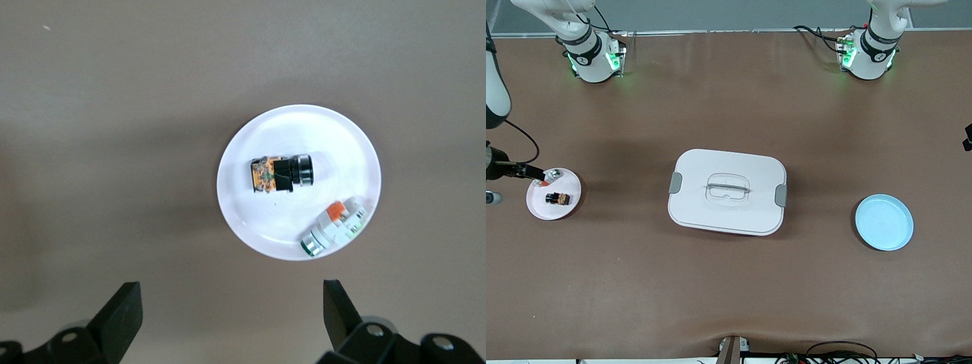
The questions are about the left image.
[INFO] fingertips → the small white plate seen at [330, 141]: 23.3 centimetres.
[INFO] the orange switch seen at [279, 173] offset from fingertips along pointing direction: 17.5 centimetres.
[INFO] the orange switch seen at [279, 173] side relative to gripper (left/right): Right.
